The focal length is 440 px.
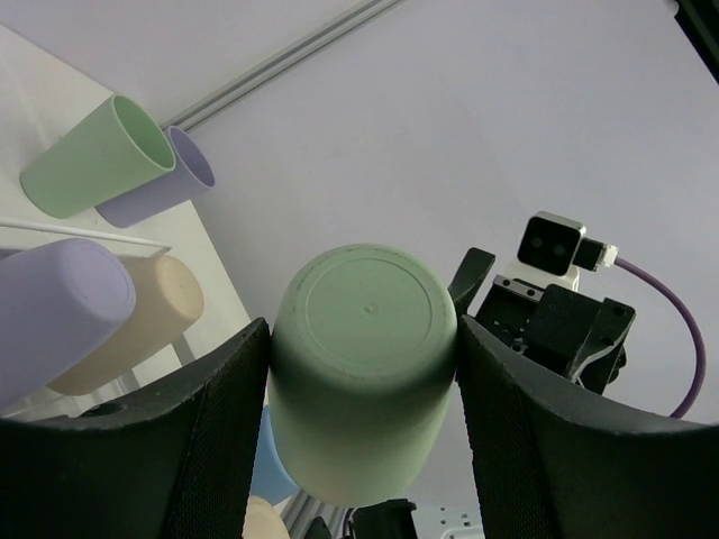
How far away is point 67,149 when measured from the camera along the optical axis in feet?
1.369

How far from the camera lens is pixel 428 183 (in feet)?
2.713

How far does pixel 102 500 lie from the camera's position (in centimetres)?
5.9

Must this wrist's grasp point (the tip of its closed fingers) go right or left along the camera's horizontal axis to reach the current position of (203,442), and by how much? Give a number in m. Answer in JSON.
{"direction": "left", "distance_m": 0.030}

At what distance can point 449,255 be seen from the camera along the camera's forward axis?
2.687 ft

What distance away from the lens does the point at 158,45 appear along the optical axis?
68.6 centimetres

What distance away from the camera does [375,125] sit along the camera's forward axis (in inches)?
33.10

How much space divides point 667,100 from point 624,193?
18.1 cm

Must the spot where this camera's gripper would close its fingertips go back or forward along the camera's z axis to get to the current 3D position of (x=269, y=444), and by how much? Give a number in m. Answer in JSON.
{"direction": "forward", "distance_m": 0.130}

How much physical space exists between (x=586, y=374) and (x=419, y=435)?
200mm

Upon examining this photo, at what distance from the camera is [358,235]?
0.843 m

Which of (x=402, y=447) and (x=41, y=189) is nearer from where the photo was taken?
(x=402, y=447)

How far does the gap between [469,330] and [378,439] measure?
43mm

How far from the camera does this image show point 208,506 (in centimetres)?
8.9

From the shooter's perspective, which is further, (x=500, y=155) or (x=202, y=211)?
(x=202, y=211)

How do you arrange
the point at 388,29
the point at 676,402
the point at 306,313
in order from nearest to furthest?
the point at 306,313, the point at 676,402, the point at 388,29

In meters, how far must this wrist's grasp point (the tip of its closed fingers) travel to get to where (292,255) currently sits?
0.725

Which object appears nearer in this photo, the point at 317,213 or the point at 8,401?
the point at 8,401

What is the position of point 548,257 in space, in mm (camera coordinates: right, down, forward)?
(146, -11, 349)

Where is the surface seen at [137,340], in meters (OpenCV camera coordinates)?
(-0.153, 0.047, 0.293)

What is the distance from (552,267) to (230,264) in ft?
2.196

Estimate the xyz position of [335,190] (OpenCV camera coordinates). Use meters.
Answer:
(-0.058, -0.155, 0.849)

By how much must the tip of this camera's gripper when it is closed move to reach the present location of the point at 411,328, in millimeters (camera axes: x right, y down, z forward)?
(15, -2, -22)

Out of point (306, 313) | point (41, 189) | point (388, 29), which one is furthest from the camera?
point (388, 29)

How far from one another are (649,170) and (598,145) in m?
0.099

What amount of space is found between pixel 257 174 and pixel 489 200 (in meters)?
0.449

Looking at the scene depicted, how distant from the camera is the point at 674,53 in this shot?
77.4 centimetres
